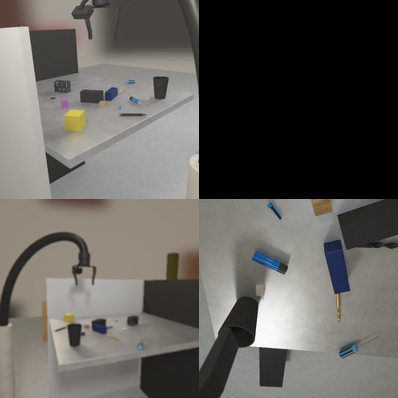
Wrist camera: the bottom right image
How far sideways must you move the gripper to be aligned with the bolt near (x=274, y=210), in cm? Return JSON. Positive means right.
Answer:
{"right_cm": -7.2}
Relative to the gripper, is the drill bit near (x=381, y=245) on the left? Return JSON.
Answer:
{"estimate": false}
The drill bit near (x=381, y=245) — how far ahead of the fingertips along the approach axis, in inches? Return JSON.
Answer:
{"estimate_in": 10.5}
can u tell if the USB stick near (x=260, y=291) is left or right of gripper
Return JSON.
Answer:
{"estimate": "left"}
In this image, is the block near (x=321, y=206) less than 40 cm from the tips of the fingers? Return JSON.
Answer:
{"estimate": true}
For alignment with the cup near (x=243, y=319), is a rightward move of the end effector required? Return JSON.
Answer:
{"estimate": false}
